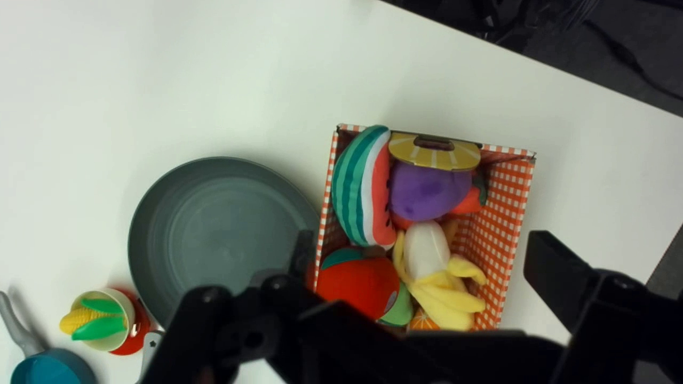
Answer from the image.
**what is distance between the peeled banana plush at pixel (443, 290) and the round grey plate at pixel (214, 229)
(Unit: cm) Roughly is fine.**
29 centimeters

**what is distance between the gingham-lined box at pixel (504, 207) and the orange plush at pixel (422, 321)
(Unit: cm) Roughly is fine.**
16 centimeters

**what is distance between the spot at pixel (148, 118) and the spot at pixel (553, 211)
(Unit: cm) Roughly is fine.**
49 centimeters

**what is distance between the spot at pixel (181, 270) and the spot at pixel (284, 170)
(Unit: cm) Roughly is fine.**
19 centimeters

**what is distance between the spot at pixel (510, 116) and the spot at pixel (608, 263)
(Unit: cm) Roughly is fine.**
20 centimeters

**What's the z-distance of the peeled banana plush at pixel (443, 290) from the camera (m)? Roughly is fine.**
0.38 meters

